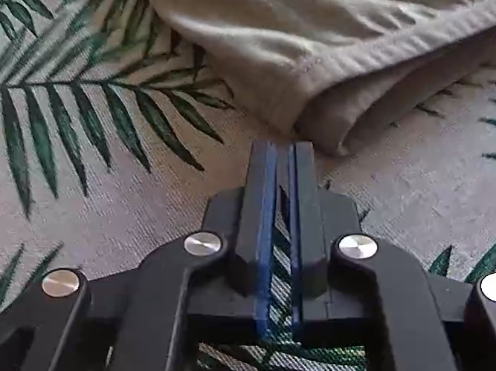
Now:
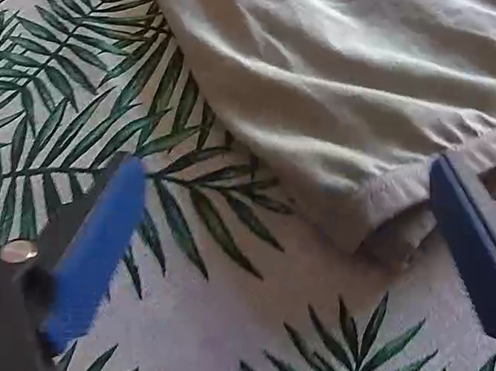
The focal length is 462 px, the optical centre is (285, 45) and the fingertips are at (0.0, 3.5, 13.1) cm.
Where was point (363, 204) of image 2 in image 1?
[299, 77]
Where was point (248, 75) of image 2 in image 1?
out of view
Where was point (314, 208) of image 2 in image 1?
[252, 91]
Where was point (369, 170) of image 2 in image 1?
[305, 48]
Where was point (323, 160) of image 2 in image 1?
[260, 41]
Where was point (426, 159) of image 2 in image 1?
[362, 43]
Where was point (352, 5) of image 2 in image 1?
out of view
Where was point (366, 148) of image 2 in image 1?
[302, 33]
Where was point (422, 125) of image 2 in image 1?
[358, 14]
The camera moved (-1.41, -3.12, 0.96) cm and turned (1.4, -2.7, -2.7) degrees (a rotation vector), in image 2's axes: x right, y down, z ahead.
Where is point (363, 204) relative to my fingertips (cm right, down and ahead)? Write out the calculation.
Same point in image 1: (299, 77)
Lens distortion: small
Without the rotation = (299, 77) rotated by (-1.4, 2.7, 2.7) degrees = (319, 90)
Shift in y = 90 - 204 = -114 px
Pixels from centre = 90 - 45 = 45 px
Depth = (focal length * move down - pixels from centre * move ahead) / shift = (462 * (-3.12) - 45 * 0.96) / (-114) = (-1441.44 - 43.2) / (-114) = -1484.64 / (-114) = 13.0 cm
Right of the camera: about 2.3 cm
Down from the camera: about 4.7 cm
From the fingertips = (right, down, depth) - fingertips = (2.3, 4.7, 13.0) - (0.0, 3.5, 13.1) = (2.3, 1.2, -0.1) cm
Between the fingers? maybe
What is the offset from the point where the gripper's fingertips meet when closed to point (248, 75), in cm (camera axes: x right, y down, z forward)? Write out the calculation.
Same point in image 1: out of view, so can't triangulate
Depth: about 16.2 cm
Right of the camera = (x - centre x) * depth / focal length = (248 - 285) * 16.2 / 462 = -1.3 cm
Down from the camera = (y - centre y) * depth / focal length = (75 - 45) * 16.2 / 462 = 1.1 cm
From the fingertips = (right, down, depth) - fingertips = (-1.3, 1.1, 16.2) - (0.0, 3.5, 13.1) = (-1.3, -2.4, 3.1) cm
Between the fingers? no
